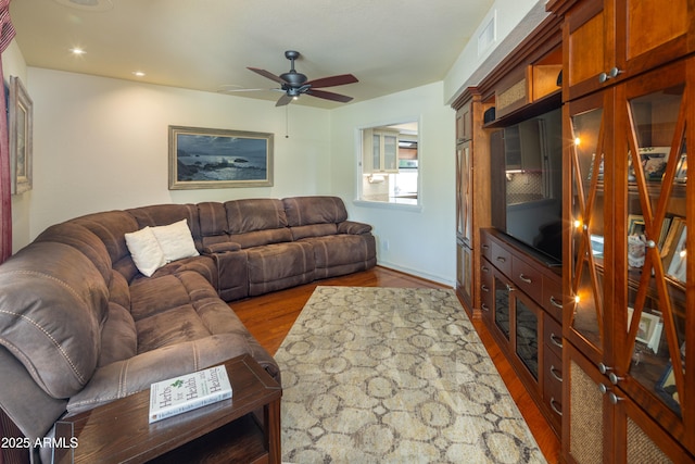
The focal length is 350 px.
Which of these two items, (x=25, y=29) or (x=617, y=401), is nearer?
(x=617, y=401)

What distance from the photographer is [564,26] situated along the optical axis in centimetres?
145

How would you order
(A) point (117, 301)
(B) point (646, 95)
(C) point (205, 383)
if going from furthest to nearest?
(A) point (117, 301)
(C) point (205, 383)
(B) point (646, 95)

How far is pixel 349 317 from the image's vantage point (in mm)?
3398

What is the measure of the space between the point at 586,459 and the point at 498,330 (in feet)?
4.65

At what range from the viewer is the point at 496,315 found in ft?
9.38

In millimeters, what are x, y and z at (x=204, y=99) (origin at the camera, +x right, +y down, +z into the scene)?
(-1928, -1789, 4727)

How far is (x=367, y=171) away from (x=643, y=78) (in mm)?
4996

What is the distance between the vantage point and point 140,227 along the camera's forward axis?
12.4 ft

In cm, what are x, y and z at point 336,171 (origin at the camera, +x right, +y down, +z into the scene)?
(-20, -105, 602)

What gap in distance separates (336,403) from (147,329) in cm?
121

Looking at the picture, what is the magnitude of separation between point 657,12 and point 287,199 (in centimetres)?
474

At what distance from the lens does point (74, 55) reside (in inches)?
131

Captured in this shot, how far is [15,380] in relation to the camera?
1.07m

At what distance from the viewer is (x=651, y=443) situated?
1.05 meters

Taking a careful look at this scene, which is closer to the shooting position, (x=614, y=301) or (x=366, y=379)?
(x=614, y=301)

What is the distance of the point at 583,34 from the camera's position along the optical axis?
4.38ft

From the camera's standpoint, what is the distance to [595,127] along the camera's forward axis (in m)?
1.30

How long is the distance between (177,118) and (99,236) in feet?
7.19

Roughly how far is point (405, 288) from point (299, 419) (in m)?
2.57

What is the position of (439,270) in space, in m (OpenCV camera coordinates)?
(1.21, 0.50, 4.60)

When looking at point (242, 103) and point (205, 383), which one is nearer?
point (205, 383)

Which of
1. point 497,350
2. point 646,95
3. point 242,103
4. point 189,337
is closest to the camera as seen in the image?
point 646,95
